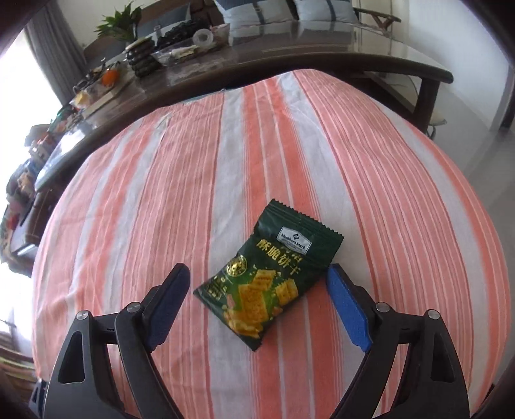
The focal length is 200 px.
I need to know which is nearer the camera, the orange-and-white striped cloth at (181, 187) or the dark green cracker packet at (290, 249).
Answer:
dark green cracker packet
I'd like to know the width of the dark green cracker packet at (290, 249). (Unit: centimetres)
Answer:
4.6
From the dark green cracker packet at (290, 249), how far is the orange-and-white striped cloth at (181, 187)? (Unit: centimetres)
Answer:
11.8
